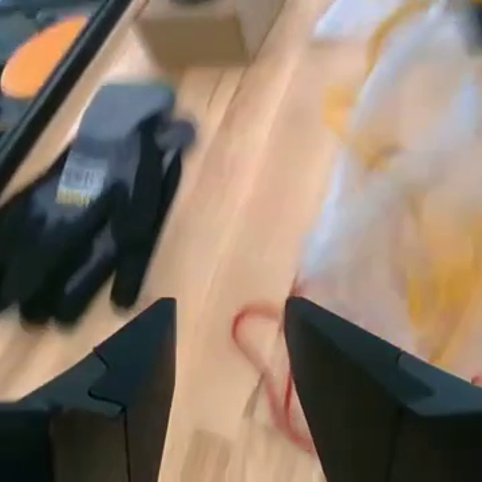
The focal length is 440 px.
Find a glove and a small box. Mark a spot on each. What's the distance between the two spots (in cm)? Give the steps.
Glove: at (72, 232), depth: about 31.0 cm
Small box: at (209, 32), depth: about 36.5 cm
Difference in the image plane: about 19.7 cm
Depth difference = 36.5 - 31.0 = 5.5 cm
Distance = sqrt(difference in the image plane^2 + depth difference^2) = sqrt(19.7^2 + 5.5^2) = 20.5 cm
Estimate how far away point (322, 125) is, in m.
0.32
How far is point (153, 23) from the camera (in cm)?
38.1
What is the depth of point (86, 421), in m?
0.04
